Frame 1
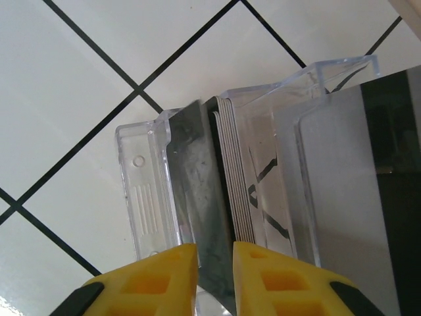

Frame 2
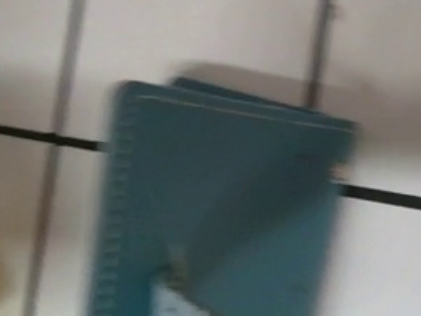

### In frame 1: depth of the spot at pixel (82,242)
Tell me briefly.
15.7 cm from the camera.

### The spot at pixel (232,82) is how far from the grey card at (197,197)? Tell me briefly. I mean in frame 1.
It's about 10.2 cm.

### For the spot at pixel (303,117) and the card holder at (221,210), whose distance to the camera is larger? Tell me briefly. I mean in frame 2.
The spot at pixel (303,117), it's more distant.

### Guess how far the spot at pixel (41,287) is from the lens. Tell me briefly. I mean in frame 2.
About 24.0 cm.

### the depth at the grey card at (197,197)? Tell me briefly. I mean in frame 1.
Depth: 10.8 cm.

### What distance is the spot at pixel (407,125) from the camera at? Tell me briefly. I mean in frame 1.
7.4 cm or so.

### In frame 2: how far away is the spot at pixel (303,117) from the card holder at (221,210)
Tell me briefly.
That's roughly 4.0 cm.

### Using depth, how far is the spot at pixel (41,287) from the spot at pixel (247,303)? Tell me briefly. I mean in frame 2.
roughly 11.2 cm

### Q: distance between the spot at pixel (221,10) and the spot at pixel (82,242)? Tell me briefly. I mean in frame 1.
About 17.9 cm apart.

